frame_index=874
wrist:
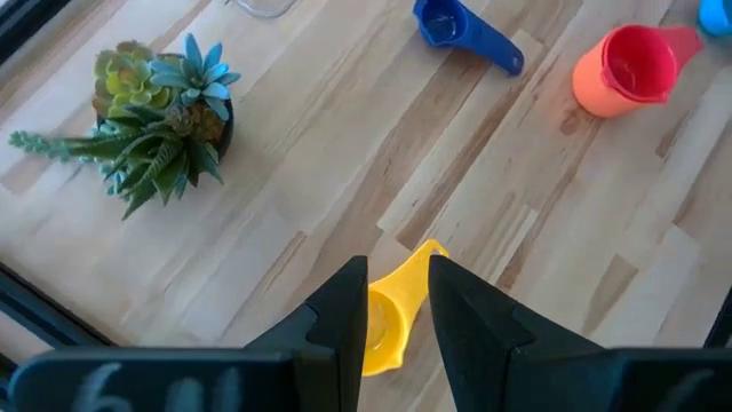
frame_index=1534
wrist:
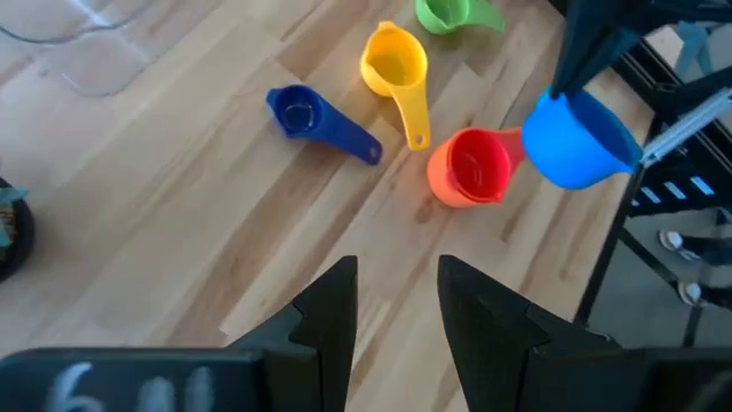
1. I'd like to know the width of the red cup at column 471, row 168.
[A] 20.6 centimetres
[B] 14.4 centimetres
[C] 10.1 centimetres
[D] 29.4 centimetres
[C]
